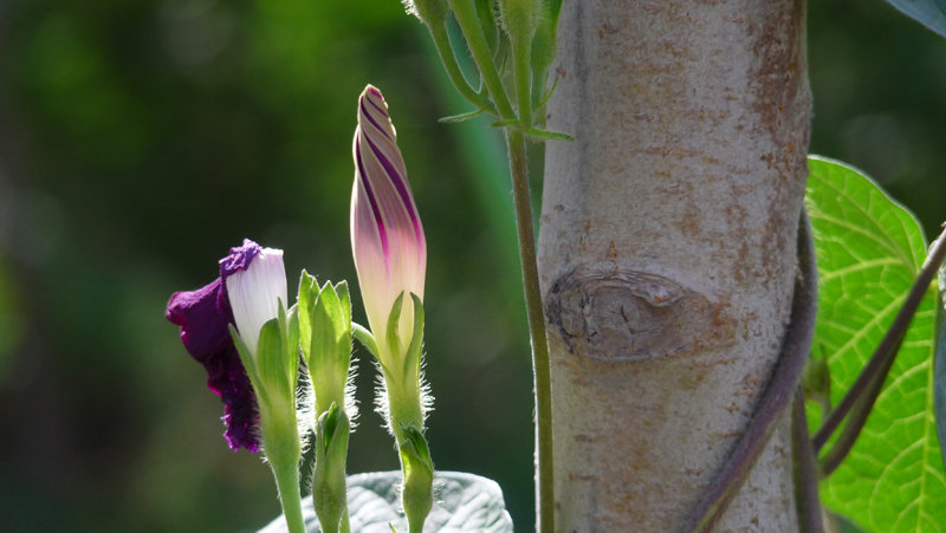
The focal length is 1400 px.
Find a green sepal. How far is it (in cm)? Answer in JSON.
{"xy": [330, 346], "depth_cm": 19.5}
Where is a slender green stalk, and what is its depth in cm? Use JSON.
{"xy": [523, 77], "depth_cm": 18.5}
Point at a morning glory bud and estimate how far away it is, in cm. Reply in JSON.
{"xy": [384, 225], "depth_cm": 19.6}
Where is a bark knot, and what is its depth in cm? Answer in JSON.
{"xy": [633, 314], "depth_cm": 19.8}
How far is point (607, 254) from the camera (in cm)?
20.2
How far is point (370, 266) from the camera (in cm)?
19.7
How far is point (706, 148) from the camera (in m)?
0.201
